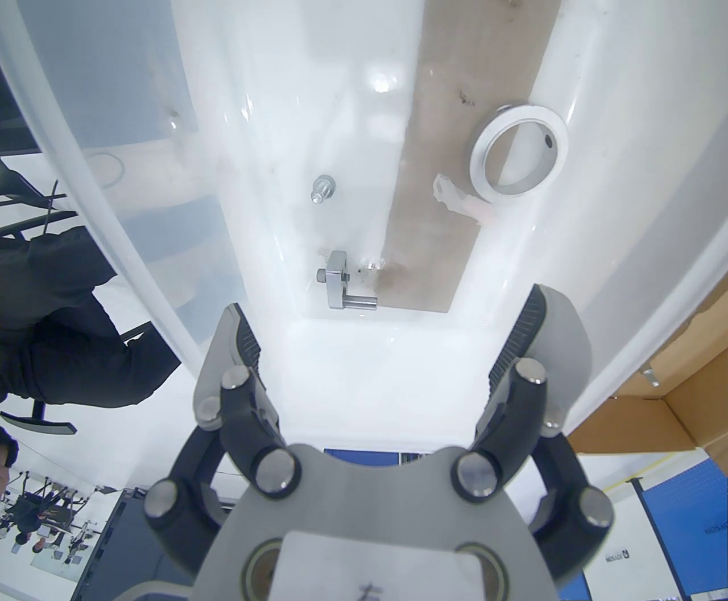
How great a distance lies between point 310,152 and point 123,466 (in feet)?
14.757

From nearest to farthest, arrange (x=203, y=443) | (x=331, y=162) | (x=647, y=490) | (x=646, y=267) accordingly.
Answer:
(x=203, y=443), (x=331, y=162), (x=646, y=267), (x=647, y=490)

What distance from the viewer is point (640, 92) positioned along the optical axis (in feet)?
0.418

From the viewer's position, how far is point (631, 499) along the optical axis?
8.394ft

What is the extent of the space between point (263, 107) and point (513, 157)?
5.38 inches

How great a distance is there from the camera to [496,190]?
14.8 cm

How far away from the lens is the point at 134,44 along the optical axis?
79mm

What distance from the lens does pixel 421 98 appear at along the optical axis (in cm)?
13.3

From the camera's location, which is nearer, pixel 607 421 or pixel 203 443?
pixel 203 443

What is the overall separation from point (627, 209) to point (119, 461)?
4.483 meters

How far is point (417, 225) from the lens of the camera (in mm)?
177

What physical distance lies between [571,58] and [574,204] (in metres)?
0.080

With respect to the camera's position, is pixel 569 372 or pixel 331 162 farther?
pixel 331 162

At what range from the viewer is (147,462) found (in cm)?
273.9

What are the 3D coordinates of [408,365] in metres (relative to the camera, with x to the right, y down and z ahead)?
(0.038, 0.078, 0.278)

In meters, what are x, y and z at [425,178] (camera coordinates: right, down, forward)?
(0.032, -0.064, 0.158)

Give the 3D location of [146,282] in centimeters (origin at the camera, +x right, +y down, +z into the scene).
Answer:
(-7.7, -0.2, 8.8)

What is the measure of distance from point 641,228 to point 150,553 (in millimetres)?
4862

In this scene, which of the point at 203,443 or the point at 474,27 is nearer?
the point at 203,443

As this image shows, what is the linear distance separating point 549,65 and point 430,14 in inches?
2.39

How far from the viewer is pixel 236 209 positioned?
0.171m

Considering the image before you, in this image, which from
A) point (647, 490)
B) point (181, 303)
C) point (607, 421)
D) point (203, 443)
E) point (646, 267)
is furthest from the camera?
point (647, 490)

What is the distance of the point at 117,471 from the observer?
119.34 inches
